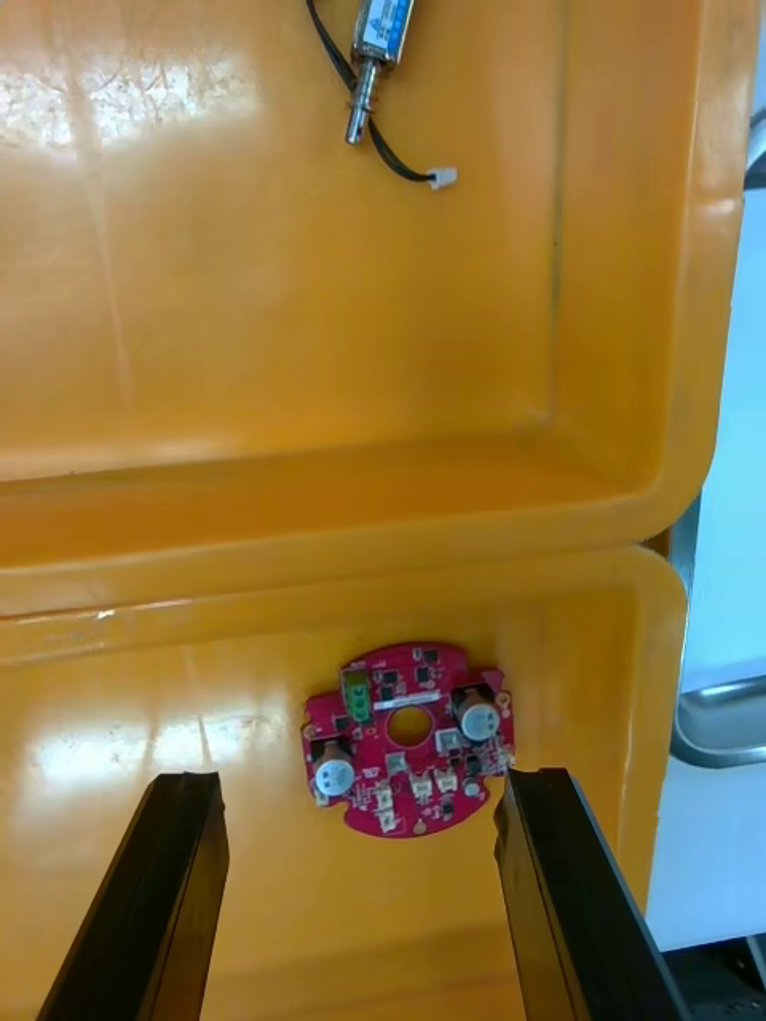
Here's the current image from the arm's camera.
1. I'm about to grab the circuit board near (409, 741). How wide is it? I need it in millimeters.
91 mm
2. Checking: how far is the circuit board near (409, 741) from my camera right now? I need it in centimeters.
27.1 cm
